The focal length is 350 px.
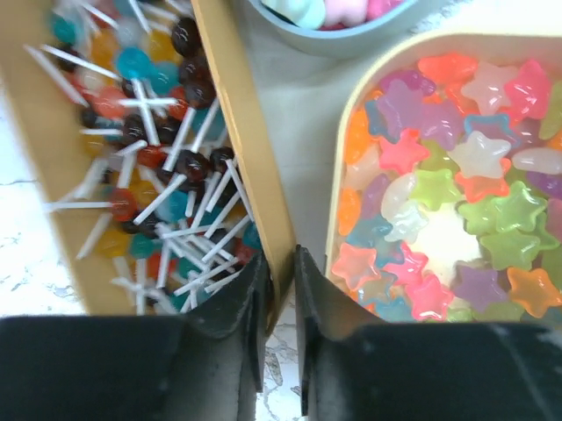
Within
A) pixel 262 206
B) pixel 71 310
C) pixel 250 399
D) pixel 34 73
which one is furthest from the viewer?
pixel 71 310

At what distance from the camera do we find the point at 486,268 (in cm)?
15.4

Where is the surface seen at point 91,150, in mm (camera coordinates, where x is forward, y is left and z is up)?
(174, 99, 31)

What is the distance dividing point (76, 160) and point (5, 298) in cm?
14.0

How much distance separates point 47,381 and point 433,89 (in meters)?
0.14

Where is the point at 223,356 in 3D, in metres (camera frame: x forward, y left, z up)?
(0.063, 0.011, -0.027)

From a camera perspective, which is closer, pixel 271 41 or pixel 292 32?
pixel 292 32

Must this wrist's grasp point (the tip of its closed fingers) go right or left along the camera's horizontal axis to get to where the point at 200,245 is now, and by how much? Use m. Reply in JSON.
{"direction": "left", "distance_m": 0.040}

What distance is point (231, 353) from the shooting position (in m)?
0.07

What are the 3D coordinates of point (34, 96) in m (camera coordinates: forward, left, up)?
(0.153, 0.113, 0.052)

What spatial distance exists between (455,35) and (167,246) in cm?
15.1

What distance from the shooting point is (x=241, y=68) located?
14.6 cm

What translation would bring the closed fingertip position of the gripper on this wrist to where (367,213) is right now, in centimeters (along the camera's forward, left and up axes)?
(0.2, -3.7, 1.8)

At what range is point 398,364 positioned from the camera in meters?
0.04

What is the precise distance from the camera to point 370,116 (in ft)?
0.46

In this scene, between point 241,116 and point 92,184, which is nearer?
point 241,116

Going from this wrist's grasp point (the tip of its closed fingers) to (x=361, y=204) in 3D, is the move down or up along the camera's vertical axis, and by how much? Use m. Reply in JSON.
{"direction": "up", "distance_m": 0.022}

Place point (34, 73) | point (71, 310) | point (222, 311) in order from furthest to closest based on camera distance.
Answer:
point (71, 310) → point (34, 73) → point (222, 311)

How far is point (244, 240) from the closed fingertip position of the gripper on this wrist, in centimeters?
2.6

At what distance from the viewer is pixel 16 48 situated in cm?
15.0

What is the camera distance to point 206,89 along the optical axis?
0.15 metres

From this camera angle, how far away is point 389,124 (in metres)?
0.14

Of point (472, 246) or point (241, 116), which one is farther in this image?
point (472, 246)

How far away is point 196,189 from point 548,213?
0.15m

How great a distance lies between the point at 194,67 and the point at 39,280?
178 millimetres

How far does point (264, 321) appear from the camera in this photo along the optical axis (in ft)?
0.40

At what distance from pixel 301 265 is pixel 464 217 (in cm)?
8.2
